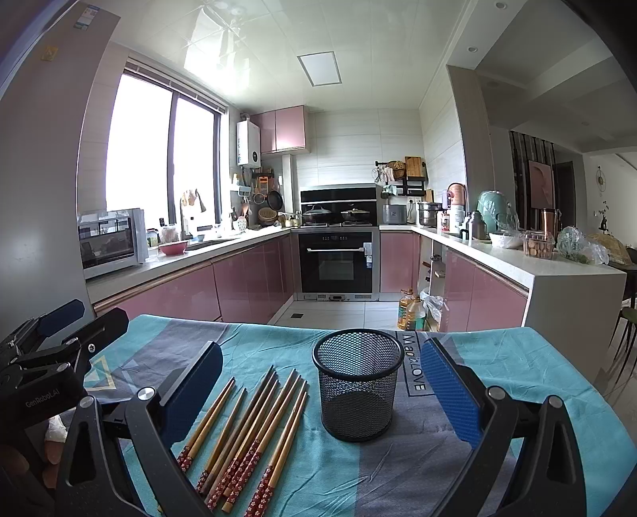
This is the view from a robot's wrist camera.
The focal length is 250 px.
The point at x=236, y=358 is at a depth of 1.2 feet.
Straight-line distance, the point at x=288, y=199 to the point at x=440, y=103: 6.4 feet.
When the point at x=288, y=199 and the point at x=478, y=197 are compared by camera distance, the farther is the point at x=288, y=199.
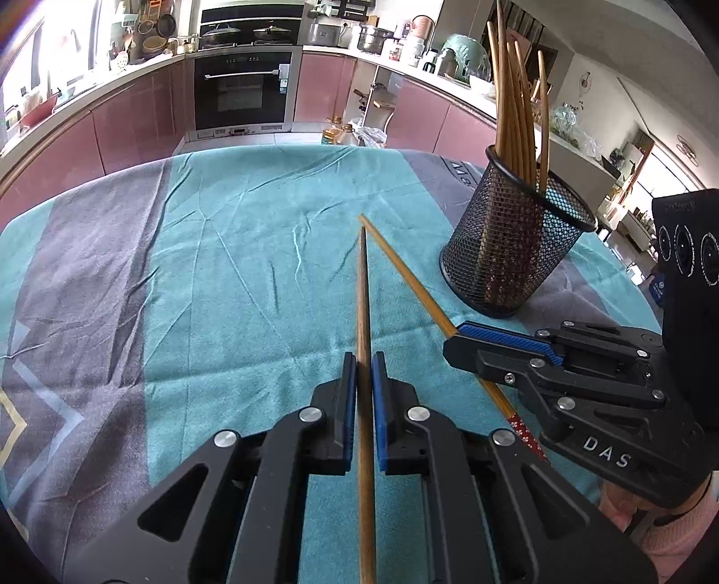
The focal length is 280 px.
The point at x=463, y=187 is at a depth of 0.9 feet.
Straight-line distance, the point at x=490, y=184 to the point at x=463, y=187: 0.5 feet.
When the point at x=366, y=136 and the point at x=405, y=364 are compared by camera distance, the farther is the point at x=366, y=136.
